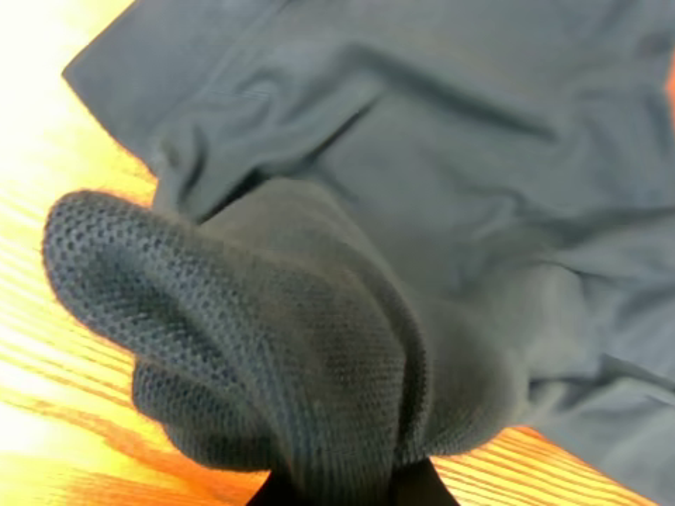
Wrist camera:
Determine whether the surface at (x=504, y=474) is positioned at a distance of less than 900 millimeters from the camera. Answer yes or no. yes
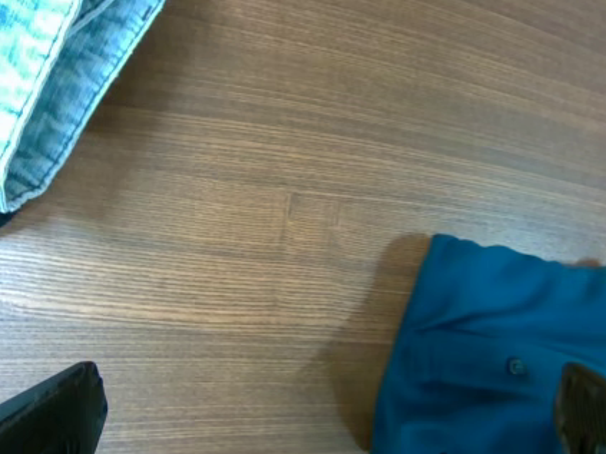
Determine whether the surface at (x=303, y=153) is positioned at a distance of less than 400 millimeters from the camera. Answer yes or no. yes
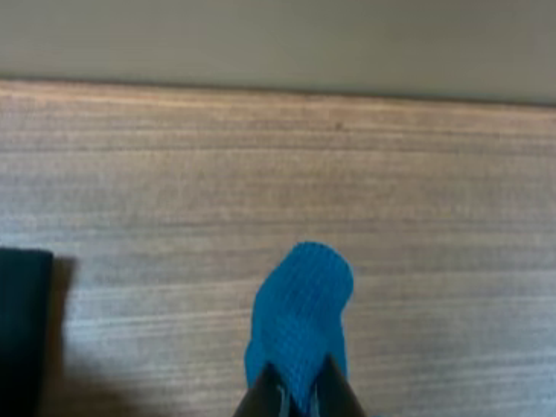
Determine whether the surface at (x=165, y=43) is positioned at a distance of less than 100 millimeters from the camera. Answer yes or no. no
